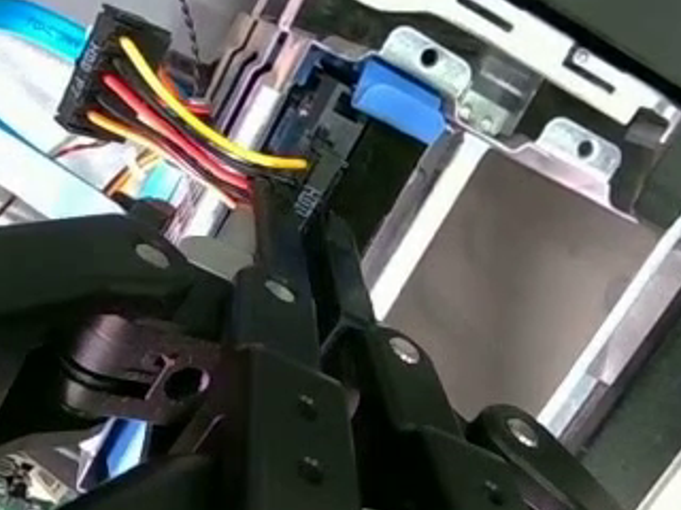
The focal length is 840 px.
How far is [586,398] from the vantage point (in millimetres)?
175

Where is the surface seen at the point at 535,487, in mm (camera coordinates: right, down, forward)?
(25, 30, 111)

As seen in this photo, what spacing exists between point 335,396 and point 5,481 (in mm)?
258

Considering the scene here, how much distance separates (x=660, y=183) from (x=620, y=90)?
0.020m

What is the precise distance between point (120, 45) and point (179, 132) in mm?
19

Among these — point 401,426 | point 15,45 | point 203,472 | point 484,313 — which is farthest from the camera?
point 15,45

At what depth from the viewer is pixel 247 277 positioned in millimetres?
119

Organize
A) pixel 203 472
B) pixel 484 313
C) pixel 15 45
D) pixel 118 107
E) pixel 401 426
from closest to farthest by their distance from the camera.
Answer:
pixel 203 472 < pixel 401 426 < pixel 118 107 < pixel 484 313 < pixel 15 45

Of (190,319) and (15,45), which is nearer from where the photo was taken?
(190,319)

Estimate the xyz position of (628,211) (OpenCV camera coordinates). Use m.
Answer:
(0.055, -0.008, 0.171)

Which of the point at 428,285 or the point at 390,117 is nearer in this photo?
the point at 390,117

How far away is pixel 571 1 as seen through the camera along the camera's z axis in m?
0.142

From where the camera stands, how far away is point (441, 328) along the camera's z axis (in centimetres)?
28.1

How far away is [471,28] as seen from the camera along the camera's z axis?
146 mm

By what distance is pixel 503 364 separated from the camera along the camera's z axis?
23.6cm

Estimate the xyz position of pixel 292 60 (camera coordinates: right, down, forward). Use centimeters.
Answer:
(-1.0, -3.9, 17.1)

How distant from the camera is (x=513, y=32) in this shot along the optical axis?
147 millimetres

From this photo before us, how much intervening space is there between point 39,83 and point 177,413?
21.2 cm

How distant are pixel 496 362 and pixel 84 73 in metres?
0.140

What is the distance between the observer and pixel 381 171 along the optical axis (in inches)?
6.60

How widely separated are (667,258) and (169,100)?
0.100 m

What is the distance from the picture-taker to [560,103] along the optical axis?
0.167 metres

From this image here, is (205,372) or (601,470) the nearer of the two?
(205,372)
